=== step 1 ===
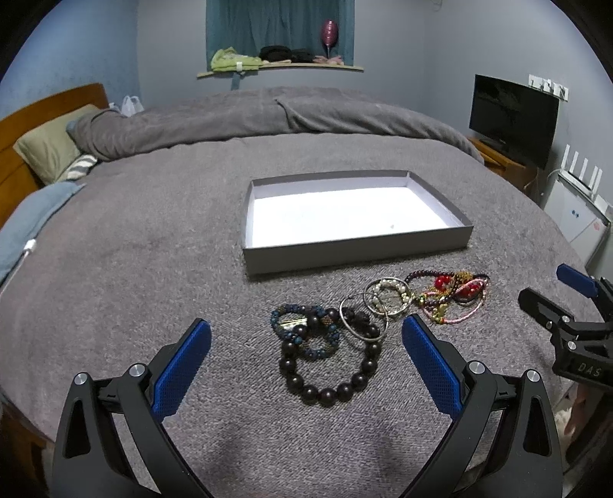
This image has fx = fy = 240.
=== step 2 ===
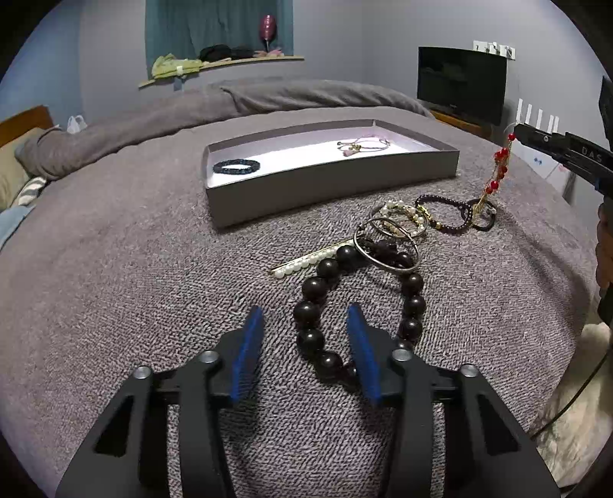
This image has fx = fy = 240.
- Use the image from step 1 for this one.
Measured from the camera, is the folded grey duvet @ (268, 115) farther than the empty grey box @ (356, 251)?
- Yes.
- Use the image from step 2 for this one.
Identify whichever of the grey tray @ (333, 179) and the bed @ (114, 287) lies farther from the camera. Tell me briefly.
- Looks like the grey tray.
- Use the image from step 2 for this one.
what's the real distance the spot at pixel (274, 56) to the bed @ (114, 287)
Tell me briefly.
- Estimated: 254.1 centimetres.
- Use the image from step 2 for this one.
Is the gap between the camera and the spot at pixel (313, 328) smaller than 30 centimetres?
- Yes.
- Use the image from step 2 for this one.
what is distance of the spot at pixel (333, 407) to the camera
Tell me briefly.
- Around 9.6 centimetres.
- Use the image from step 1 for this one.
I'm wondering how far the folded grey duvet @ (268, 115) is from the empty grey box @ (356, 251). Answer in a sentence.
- I'd say 71.6 centimetres.
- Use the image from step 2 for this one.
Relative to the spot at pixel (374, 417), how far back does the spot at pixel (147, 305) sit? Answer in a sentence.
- That's about 3.2 centimetres.
